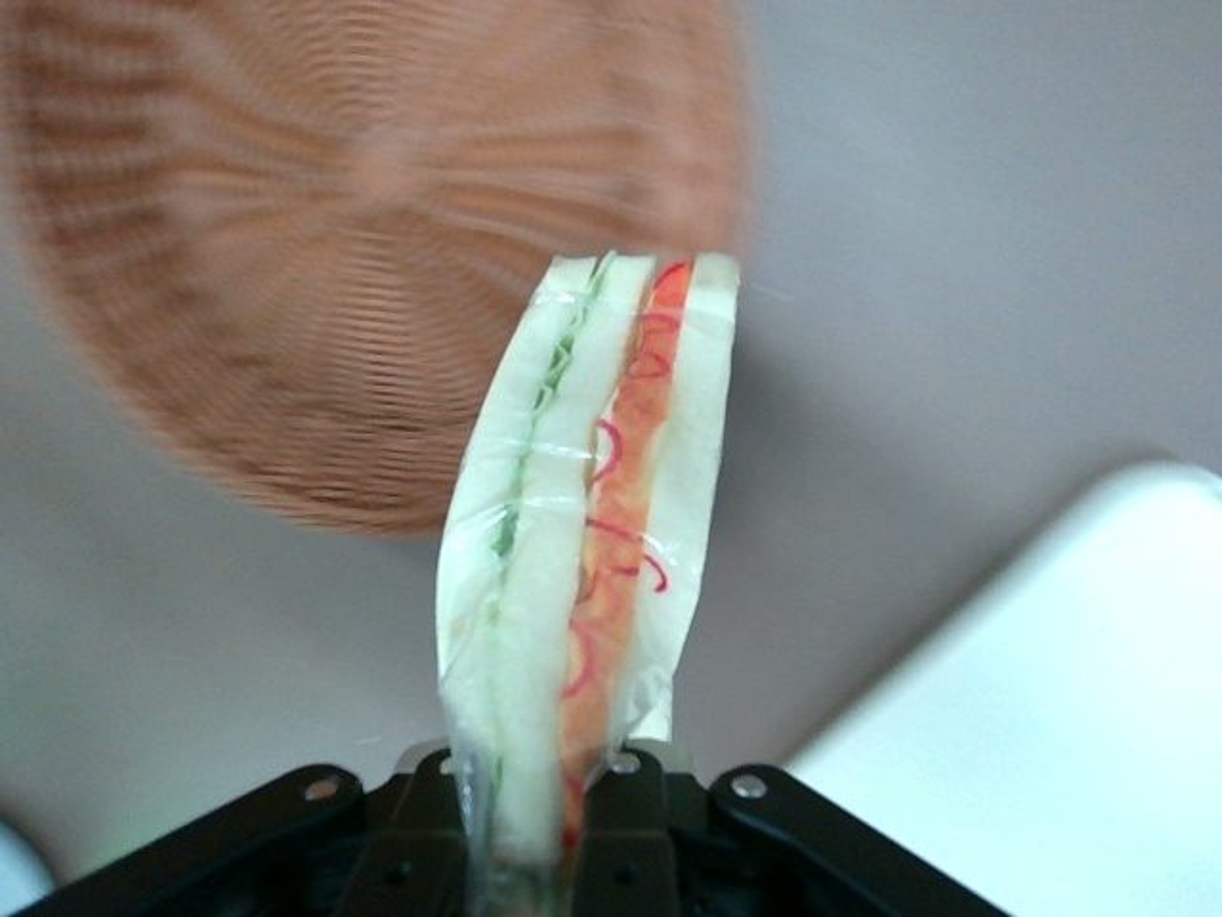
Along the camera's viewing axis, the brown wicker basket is 32.2 cm out.
